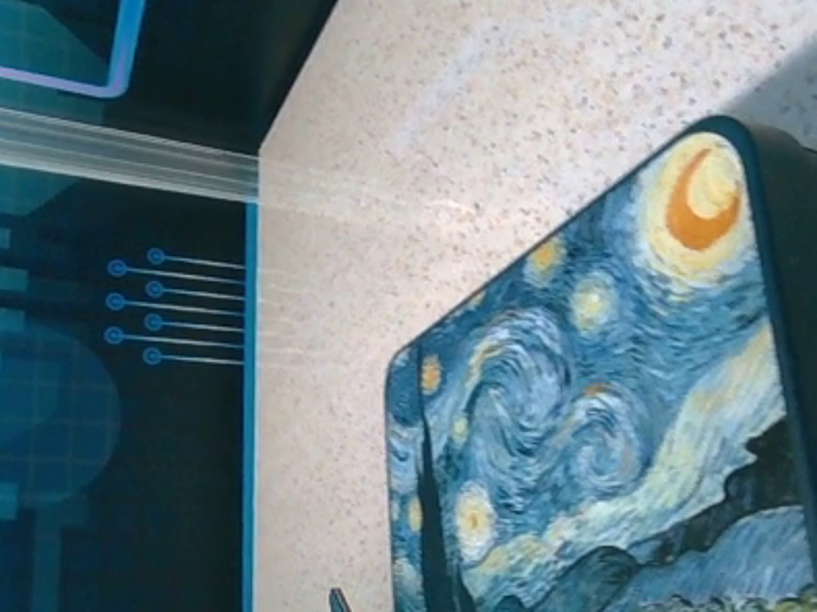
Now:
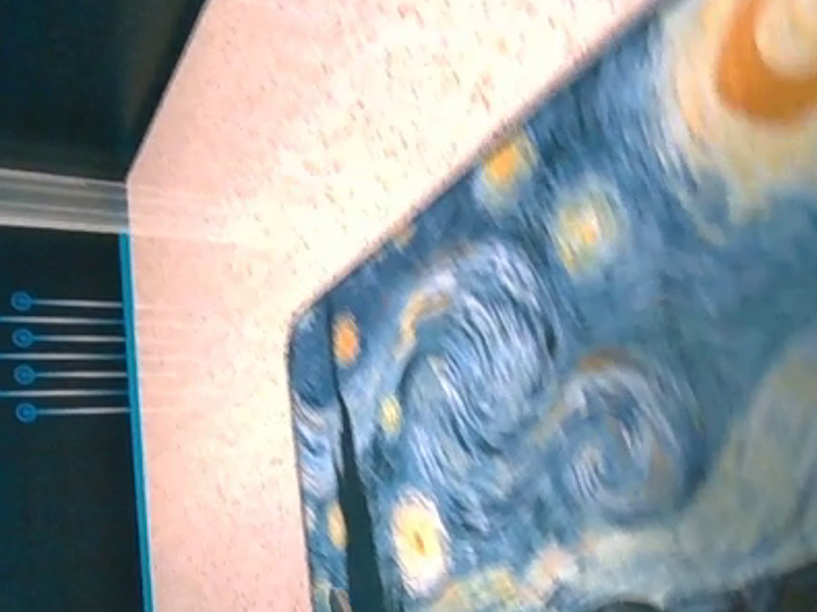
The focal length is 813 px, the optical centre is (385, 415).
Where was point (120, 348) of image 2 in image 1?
[240, 307]
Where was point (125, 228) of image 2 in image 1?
[253, 198]
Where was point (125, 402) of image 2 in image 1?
[240, 355]
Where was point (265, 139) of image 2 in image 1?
[401, 82]
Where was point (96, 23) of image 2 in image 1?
out of view
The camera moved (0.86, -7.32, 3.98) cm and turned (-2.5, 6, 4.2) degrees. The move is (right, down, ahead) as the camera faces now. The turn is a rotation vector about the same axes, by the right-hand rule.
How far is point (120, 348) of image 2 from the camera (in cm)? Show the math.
In image 1: (240, 307)
Lens distortion: small
With the camera's turn undone = (240, 307) rotated by (2.5, -6, -4.2) degrees = (140, 282)
Disparity in y = 282 - 348 = -66 px
Pixels from centre = 282 - 415 = -133 px
Depth = (focal length · move down - pixels from centre · move ahead) / disparity = (813 · (-7.32) - (-133) · 3.98) / (-66) = (-5951.16 - (-529.34)) / (-66) = -5421.82 / (-66) = 82.1 cm
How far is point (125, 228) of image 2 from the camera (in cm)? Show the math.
In image 1: (253, 198)
Lens distortion: small
With the camera's turn undone = (253, 198) rotated by (2.5, -6, -4.2) degrees = (144, 168)
Disparity in y = 168 - 228 = -60 px
Pixels from centre = 168 - 415 = -247 px
Depth = (focal length · move down - pixels from centre · move ahead) / disparity = (813 · (-7.32) - (-247) · 3.98) / (-60) = (-5951.16 - (-983.06)) / (-60) = -4968.1 / (-60) = 82.8 cm
